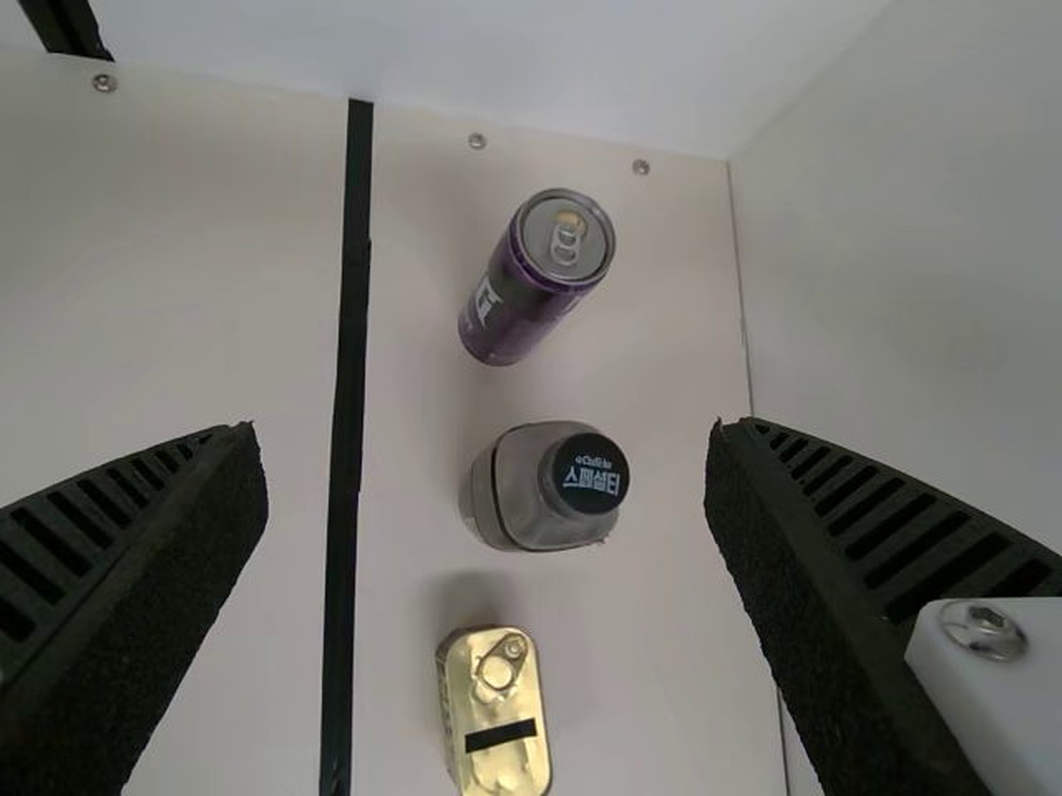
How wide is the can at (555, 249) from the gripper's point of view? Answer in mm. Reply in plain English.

Maybe 51 millimetres.

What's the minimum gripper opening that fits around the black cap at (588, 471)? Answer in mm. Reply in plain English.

37 millimetres or so.

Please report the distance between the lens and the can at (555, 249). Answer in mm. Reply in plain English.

Estimated at 332 millimetres.

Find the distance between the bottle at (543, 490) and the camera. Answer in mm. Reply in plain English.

Around 301 millimetres.

